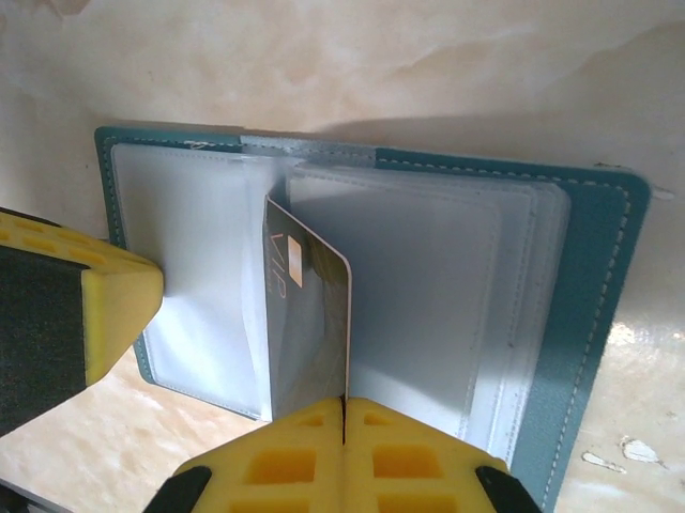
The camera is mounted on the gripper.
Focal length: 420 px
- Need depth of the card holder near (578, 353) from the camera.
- Its depth is about 10.6 centimetres.
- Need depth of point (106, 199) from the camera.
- Its depth is about 15.2 centimetres.
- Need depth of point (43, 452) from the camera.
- Its depth is about 24.9 centimetres.
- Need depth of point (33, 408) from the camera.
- Its depth is about 11.0 centimetres.
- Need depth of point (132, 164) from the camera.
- Its depth is about 14.0 centimetres.
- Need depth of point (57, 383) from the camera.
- Its depth is about 11.2 centimetres.
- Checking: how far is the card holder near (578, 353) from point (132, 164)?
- They're about 14.6 centimetres apart.
